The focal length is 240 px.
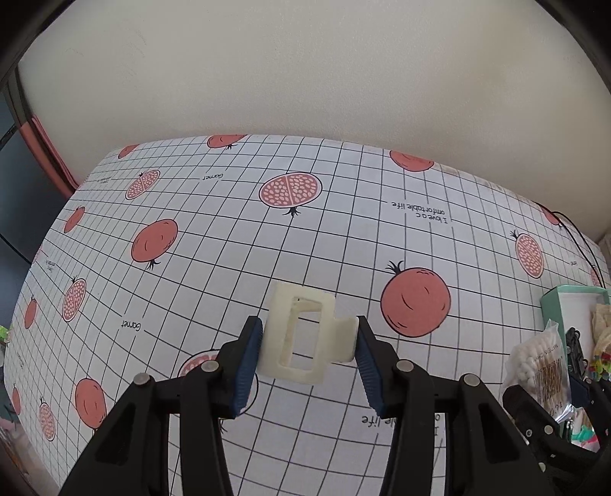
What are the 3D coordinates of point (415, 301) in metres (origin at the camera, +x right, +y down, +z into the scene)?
(0.096, 0.034, 0.185)

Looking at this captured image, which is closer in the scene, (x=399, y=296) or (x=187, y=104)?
(x=399, y=296)

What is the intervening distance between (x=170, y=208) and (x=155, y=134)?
1.186 feet

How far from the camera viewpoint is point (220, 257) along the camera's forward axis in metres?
0.220

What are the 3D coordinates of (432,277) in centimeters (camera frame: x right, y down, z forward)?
(11.9, 1.3, 19.5)

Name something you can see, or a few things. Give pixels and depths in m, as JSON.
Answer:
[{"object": "bench", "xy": [237, 244], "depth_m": 0.226}, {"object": "plain cream wall", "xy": [306, 76], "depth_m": 0.282}]

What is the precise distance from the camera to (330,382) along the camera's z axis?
0.522ft

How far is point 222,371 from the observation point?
2.90 inches

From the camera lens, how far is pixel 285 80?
295 millimetres

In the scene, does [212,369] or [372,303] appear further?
[372,303]

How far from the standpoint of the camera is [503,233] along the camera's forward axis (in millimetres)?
215

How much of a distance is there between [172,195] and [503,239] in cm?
43.6

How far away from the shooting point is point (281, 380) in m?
0.161

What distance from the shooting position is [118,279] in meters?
0.214

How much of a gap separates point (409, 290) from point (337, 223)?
9.6 cm

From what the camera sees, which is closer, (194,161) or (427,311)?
(427,311)

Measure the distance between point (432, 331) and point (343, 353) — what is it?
0.114m

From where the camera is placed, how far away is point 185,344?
177 mm
